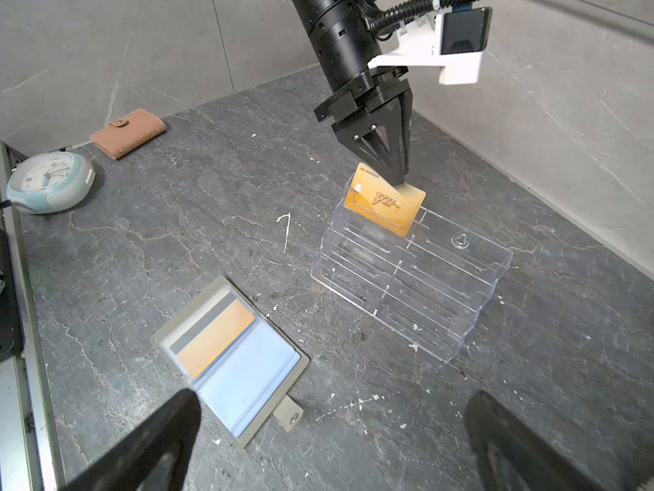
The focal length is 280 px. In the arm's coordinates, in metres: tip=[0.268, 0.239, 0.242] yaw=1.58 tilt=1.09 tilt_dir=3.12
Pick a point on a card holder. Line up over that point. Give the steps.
Card holder: at (264, 373)
Spot straight below the gripper: (322, 441)
Gap right in the image ≈ -0.066 m
Gap up in the image ≈ 0.057 m
Image right, in the arm's axes = (cos(yaw), sin(yaw)) = (cos(1.58), sin(1.58)) = (-0.009, 1.000)
Image up, in the arm's axes = (-sin(yaw), cos(yaw)) = (-1.000, -0.009)
Move = gap right * image right + gap up * image up = -0.066 * (-0.009, 1.000) + 0.057 * (-1.000, -0.009) = (-0.056, -0.067) m
Target = tip + move = (0.268, 0.239) + (-0.056, -0.067) = (0.212, 0.172) m
Length of the move = sqrt((-0.056)^2 + (-0.067)^2) = 0.087 m
Lined up to begin with (within 0.02 m)? 0.087 >= 0.02, so no
